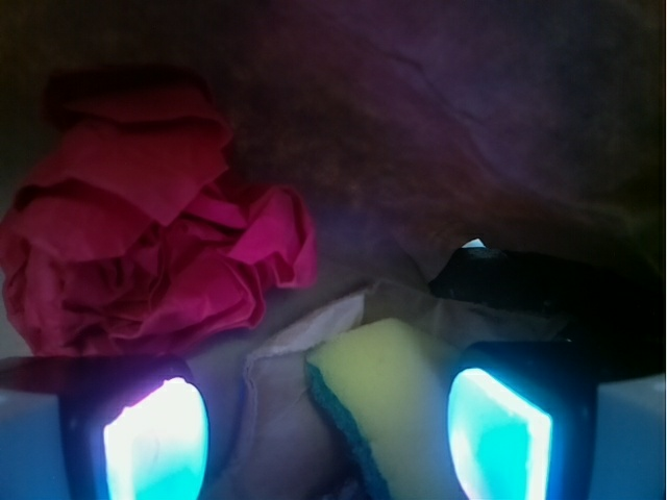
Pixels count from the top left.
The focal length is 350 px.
**What is the depth value of the point at (x=366, y=263)?**
10.1 cm.

**If you stretched a string from the point at (x=340, y=157) straight to the point at (x=415, y=255), how long would it be?**
3.7 cm.

**Is distance camera to the point at (x=409, y=232) smaller than 20 cm? Write 1 for yes and 0 for no.**
1

**Estimate the camera's range to the point at (x=502, y=297).**
9.7 cm.

**what is distance of the point at (x=441, y=208) to the camera**
9.5 cm.

